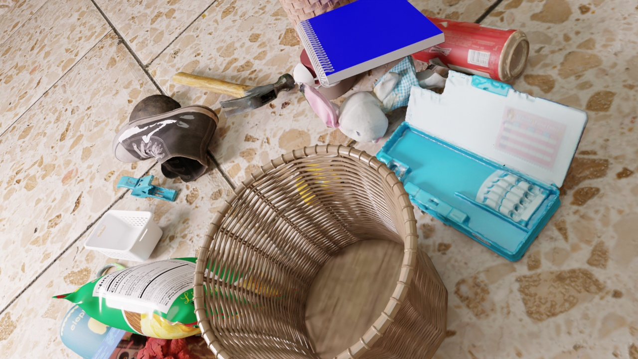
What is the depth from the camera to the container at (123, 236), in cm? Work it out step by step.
Opposite edges: (88, 237), (161, 237)
True span parallel to the image plane: about 12.8 cm
Span in pixels = 161 - 88 = 73 px
Focal length: about 460 px
Depth = focal length * true span / span in pixels = 460 * 12.8 / 73 = 80.7 cm
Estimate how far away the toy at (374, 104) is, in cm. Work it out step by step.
Opposite edges: (299, 90), (445, 79)
True span parallel to the image plane: about 21.4 cm
Span in pixels = sqrt((445 - 299)^2 + (90 - 79)^2) = 146 px
Depth = focal length * true span / span in pixels = 460 * 21.4 / 146 = 67.4 cm
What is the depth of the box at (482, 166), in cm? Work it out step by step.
Opposite edges: (401, 122), (558, 206)
True span parallel to the image plane: about 21.8 cm
Span in pixels = sqrt((558 - 401)^2 + (206 - 122)^2) = 178 px
Depth = focal length * true span / span in pixels = 460 * 21.8 / 178 = 56.3 cm
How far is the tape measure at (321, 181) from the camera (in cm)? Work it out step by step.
Opposite edges: (295, 182), (341, 182)
True span parallel to the image plane: about 6.8 cm
Span in pixels = 341 - 295 = 46 px
Depth = focal length * true span / span in pixels = 460 * 6.8 / 46 = 68.0 cm
